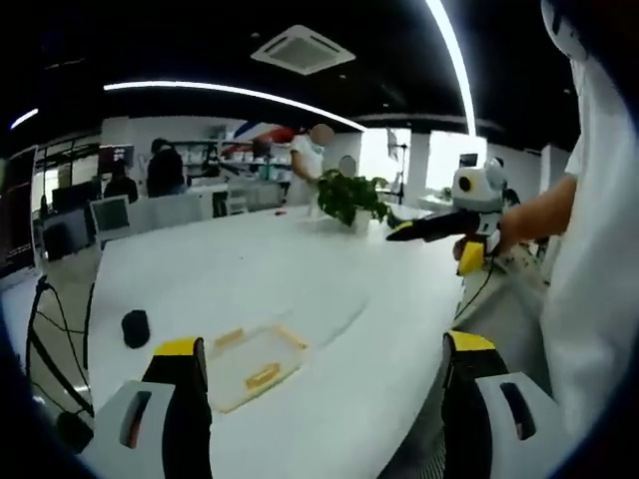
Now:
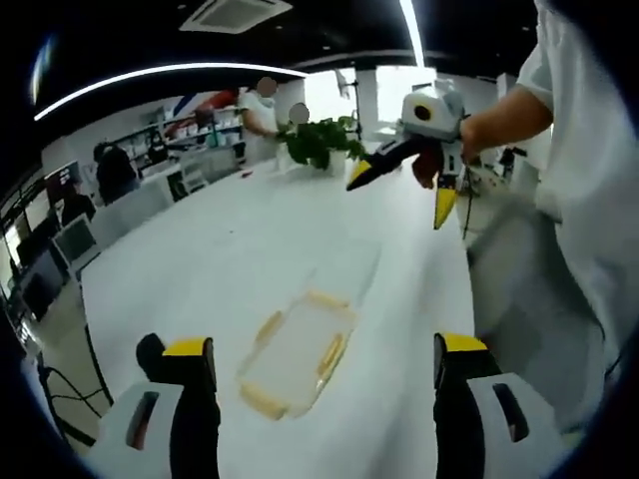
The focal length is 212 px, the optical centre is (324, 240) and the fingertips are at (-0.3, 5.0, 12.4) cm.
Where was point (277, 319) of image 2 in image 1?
[238, 335]
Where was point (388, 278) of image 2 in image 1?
[358, 334]
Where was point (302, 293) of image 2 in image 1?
[271, 324]
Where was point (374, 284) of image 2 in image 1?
[343, 336]
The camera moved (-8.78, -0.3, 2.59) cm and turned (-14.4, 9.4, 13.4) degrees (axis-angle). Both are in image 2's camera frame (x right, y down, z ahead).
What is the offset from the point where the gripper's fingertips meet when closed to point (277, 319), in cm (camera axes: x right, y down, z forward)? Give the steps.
Match in image 1: (238, 335)
Lens distortion: too large to triangulate
Depth ≈ 28.3 cm
Right of the camera ≈ -6.8 cm
Down from the camera ≈ 11.3 cm
From the fingertips = (right, down, depth) - fingertips = (-6.8, 11.3, 28.3) - (-0.3, 5.0, 12.4) = (-6.5, 6.3, 15.9) cm
If I closed now, would that point be between the fingertips? no
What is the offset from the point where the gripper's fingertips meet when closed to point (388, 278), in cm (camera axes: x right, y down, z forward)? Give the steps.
Match in image 1: (358, 334)
Lens distortion: small
Corrected for the turn = (358, 334) rotated by (14.4, -9.4, -13.4) degrees = (335, 269)
Parallax in x = 335 - 388 = -53 px
Pixels from centre = 335 - 324 = 11 px
Depth = (focal length · move right - pixels from centre · move ahead) / parallax = (212 · (-8.78) - 11 · 2.59) / (-53) = (-1861.36 - 28.49) / (-53) = -1889.85 / (-53) = 35.7 cm
Right of the camera ≈ 11.3 cm
Down from the camera ≈ 6.7 cm
From the fingertips = (right, down, depth) - fingertips = (11.3, 6.7, 35.7) - (-0.3, 5.0, 12.4) = (11.6, 1.7, 23.3) cm
If I closed now, would that point be between the fingertips? no
